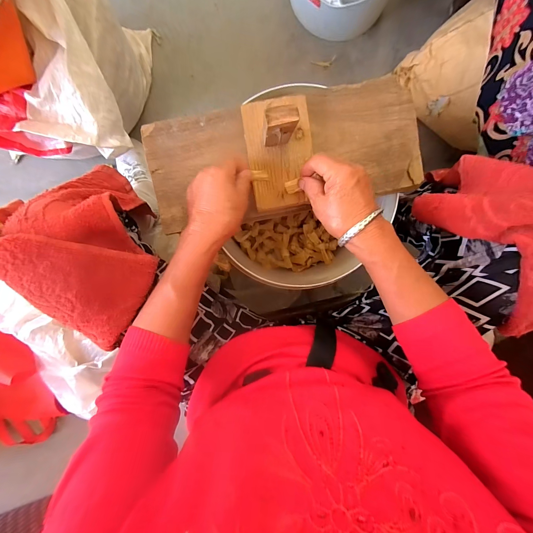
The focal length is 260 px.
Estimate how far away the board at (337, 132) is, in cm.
37.1
